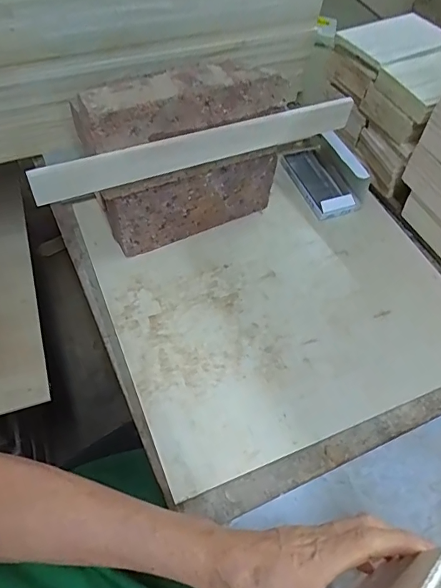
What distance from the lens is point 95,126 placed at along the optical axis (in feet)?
1.298

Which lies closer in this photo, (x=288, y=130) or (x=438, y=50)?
(x=288, y=130)

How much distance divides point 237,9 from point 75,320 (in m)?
0.861

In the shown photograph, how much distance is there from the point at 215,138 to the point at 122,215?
12.7 cm

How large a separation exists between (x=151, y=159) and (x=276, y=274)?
0.209 m

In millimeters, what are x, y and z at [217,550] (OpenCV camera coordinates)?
(-2, 183, 324)

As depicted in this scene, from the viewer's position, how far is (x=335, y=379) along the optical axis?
0.488 m

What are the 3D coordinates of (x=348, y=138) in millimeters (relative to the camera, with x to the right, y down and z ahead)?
(187, -227, 663)

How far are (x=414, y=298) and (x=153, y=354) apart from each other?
31.4 centimetres

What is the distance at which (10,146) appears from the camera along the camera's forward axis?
0.620 metres

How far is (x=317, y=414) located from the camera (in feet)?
1.519

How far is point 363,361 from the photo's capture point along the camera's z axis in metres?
0.501

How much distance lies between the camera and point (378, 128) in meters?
0.615

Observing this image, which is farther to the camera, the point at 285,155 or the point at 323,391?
the point at 285,155

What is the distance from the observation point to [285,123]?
0.487 metres

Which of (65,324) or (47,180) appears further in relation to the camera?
(65,324)

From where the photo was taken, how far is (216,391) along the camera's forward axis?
47.0cm

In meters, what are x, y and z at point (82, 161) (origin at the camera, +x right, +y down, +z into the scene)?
(-0.125, -0.120, 0.413)

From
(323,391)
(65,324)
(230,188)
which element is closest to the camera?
(323,391)

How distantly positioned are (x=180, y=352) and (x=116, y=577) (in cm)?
22.8

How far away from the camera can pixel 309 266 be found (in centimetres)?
56.9

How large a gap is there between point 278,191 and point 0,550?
50.8 centimetres

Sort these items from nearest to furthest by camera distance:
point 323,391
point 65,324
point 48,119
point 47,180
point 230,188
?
point 47,180 → point 323,391 → point 230,188 → point 48,119 → point 65,324
